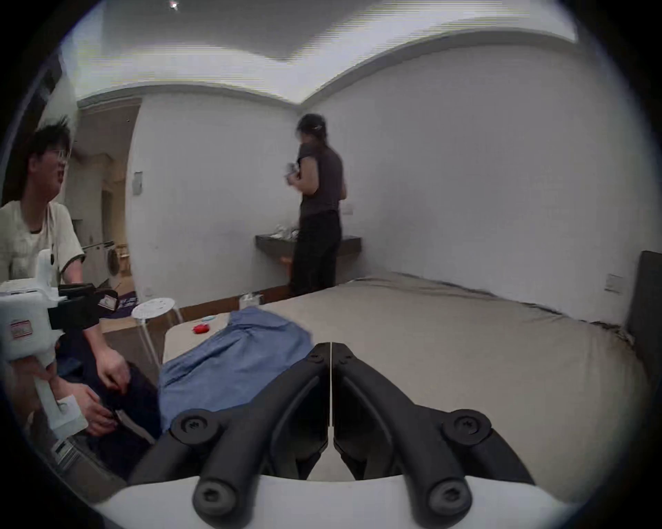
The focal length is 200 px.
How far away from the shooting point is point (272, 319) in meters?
0.746

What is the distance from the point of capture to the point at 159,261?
1449mm

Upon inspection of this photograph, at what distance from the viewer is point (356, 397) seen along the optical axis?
2.73 inches

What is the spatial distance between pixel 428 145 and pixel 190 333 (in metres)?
1.727

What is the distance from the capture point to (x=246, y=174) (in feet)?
6.182

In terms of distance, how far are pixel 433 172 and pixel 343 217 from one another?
92.6 cm

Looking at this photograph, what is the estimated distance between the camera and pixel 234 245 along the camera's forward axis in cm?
195.3

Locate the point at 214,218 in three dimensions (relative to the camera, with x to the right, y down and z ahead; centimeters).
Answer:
(-120.2, -47.9, 176.6)

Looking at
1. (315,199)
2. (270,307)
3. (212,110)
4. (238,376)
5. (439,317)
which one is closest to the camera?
(238,376)

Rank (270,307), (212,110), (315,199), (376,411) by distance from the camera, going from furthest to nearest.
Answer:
(212,110), (315,199), (270,307), (376,411)

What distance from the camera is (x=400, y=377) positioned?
44.5 centimetres

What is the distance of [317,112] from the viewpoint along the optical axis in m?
1.850

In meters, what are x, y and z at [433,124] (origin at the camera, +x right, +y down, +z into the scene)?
(0.722, -0.985, 1.024)

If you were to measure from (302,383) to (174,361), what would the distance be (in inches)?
24.28

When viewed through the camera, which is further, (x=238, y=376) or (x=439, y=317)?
(x=439, y=317)

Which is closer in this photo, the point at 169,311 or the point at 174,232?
the point at 169,311

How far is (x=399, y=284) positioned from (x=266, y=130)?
2214 mm

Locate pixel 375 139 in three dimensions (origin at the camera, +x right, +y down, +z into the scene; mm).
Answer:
(373, -1047, 1405)

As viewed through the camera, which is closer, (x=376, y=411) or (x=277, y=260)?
(x=376, y=411)

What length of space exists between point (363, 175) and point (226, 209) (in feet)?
4.631

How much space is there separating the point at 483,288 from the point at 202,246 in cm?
242.6

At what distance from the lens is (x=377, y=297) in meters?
1.003

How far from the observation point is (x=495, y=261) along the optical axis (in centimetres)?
91.9
